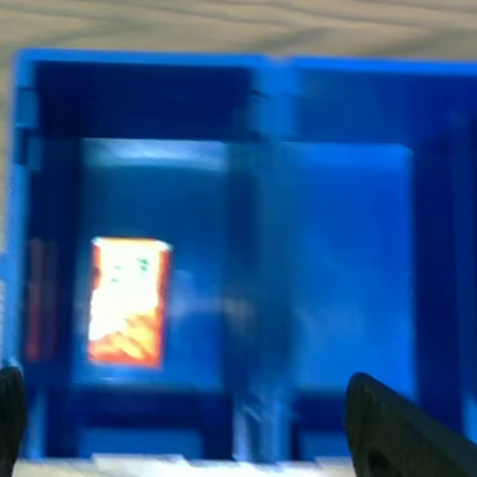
**Question:** As seen in the frame, on which horizontal side of the fingertips is the tray at (147, 73)?
**Answer:** left

**Question:** The orange candy won't move. To reach it, does the tray at (147, 73) go up or down in the image?
**Answer:** down

**Question:** Which side of the orange candy are the gripper jaws on in the image, right or left?
**Answer:** right

